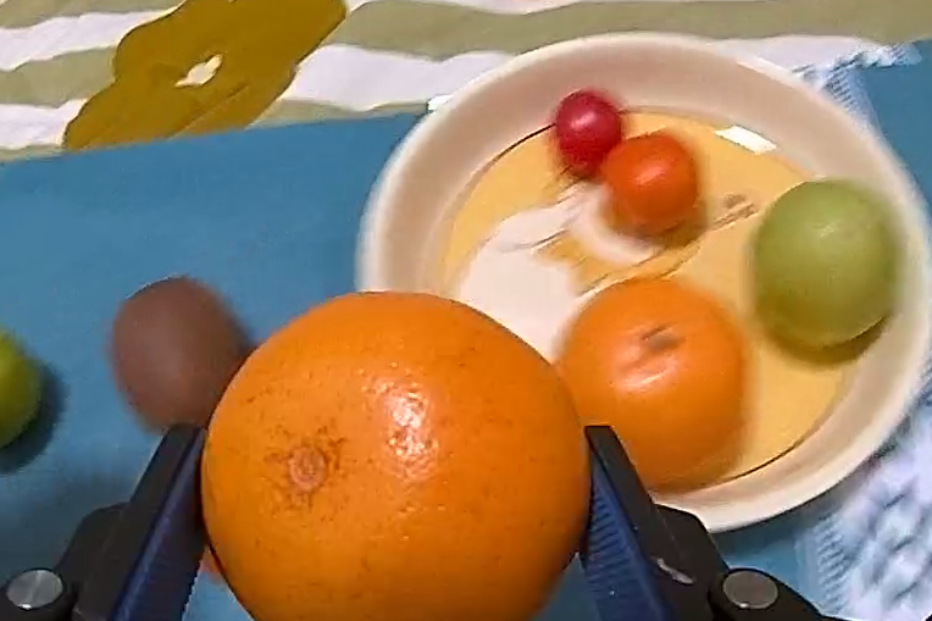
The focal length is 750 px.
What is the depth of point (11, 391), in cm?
26.2
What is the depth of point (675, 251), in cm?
26.4
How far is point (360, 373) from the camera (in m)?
0.100
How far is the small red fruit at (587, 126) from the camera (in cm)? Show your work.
Physical span ~ 3.2 cm
Edges: (561, 163), (608, 97)
Apparent span = sqrt((608 - 561)**2 + (163 - 97)**2) = 81 px
Distance from the camera = focal length * physical span / apparent span = 750 * 3.2 / 81 = 29.6 cm
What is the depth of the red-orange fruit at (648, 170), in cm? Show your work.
Physical span ~ 3.7 cm
Edges: (642, 133), (661, 235)
Apparent span = sqrt((661 - 642)**2 + (235 - 133)**2) = 104 px
Distance from the camera = focal length * physical span / apparent span = 750 * 3.7 / 104 = 26.7 cm
